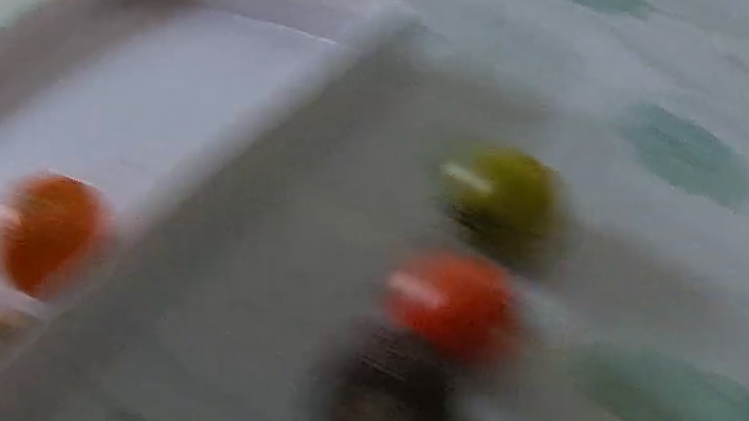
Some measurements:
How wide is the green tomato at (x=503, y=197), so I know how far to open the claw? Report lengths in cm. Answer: To fit around the green tomato at (x=503, y=197), the fingers should spread 3.3 centimeters.
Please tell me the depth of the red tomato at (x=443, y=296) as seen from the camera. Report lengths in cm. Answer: The estimated depth of the red tomato at (x=443, y=296) from the camera is 16.7 centimeters.
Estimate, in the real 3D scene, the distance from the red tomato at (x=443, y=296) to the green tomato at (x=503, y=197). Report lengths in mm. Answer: The red tomato at (x=443, y=296) and the green tomato at (x=503, y=197) sit about 39 millimeters from each other.
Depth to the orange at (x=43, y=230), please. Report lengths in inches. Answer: Looking through the camera, the orange at (x=43, y=230) is about 7.2 inches away.
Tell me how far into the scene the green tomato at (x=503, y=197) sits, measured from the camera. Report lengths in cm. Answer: Seen from the camera, the green tomato at (x=503, y=197) lies at a depth of 18.6 centimeters.
